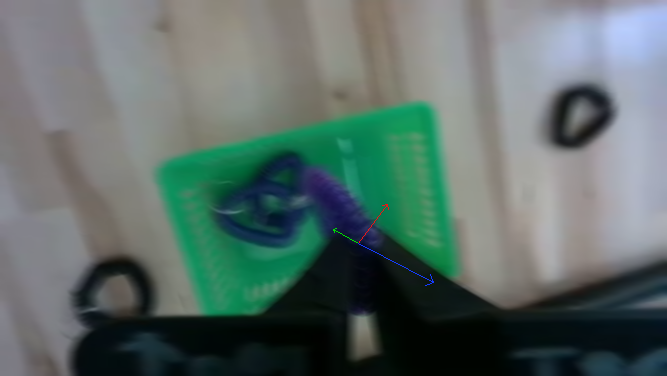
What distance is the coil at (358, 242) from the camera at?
9.4 centimeters, roughly.
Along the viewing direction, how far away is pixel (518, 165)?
Looks like 27.0 centimeters.
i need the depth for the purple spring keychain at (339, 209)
The depth is 10.9 centimeters.
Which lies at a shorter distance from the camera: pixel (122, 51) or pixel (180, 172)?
That's pixel (180, 172).
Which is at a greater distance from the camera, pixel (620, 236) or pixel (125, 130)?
Pixel (620, 236) is farther.
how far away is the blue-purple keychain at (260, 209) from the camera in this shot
I'd say 22.7 centimeters.
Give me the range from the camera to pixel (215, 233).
22.0 centimeters from the camera.
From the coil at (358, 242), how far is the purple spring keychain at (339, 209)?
roughly 1.8 centimeters
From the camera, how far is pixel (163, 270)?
Approximately 23.4 centimeters.
